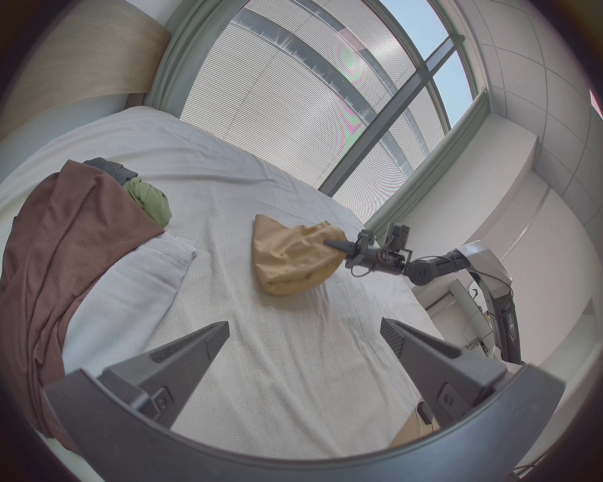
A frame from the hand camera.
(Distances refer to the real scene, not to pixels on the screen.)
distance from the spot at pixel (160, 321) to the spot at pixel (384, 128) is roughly 173.6cm
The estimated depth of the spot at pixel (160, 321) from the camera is 16.3cm.
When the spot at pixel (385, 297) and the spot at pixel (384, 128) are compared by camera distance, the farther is the spot at pixel (384, 128).
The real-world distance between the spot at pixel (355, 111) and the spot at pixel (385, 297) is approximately 141.0cm.
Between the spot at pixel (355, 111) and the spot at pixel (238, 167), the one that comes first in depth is the spot at pixel (238, 167).
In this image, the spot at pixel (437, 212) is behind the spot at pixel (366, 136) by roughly 37.3cm.
